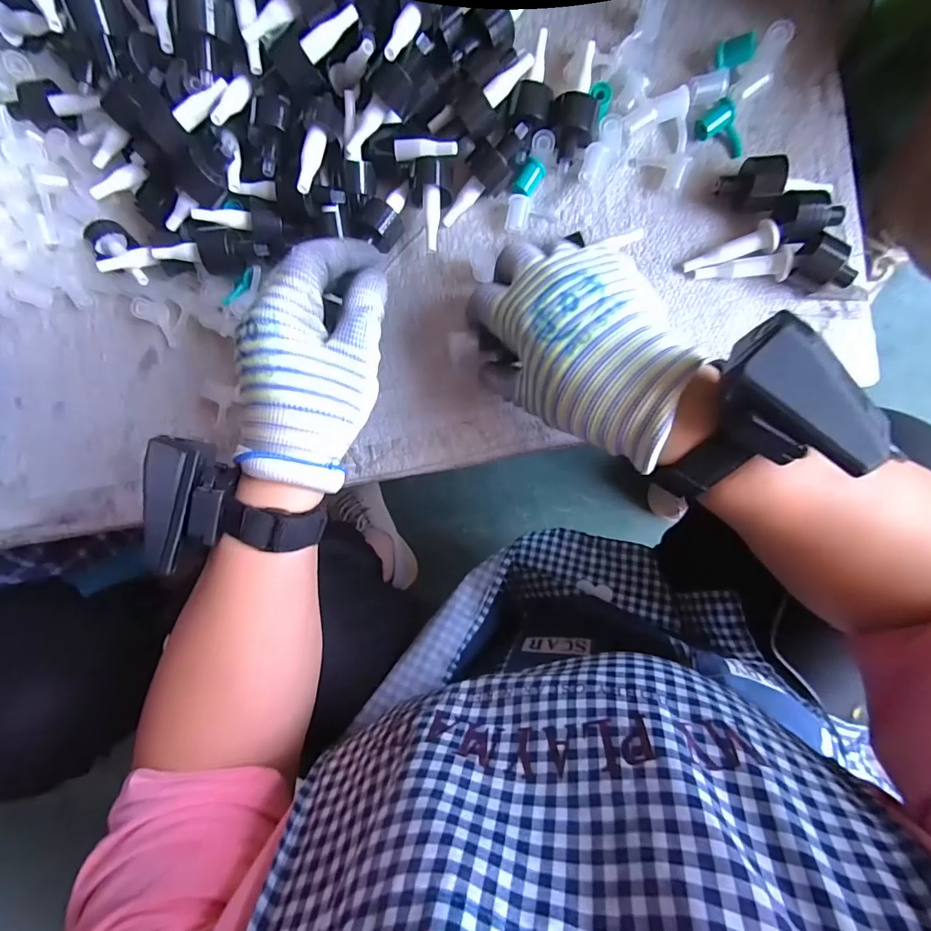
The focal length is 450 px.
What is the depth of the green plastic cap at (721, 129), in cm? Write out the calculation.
Edges: (730, 99), (730, 158)
Actual size ≈ 4.0 cm
Apparent size = 158 - 99 = 59 px
Depth = focal length × actual size / apparent size = 450 × 4.0 / 59 = 30.5 cm
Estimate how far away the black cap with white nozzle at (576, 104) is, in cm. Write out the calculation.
Edges: (588, 41), (579, 153)
Actual size ≈ 7.6 cm
Apparent size = √((588 - 579)² + (153 - 41)²) = 112 px
Depth = focal length × actual size / apparent size = 450 × 7.6 / 112 = 30.5 cm
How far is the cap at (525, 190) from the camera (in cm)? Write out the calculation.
Edges: (536, 158), (509, 231)
Actual size ≈ 5.5 cm
Apparent size = √((536 - 509)² + (231 - 158)²) = 78 px
Depth = focal length × actual size / apparent size = 450 × 5.5 / 78 = 31.7 cm
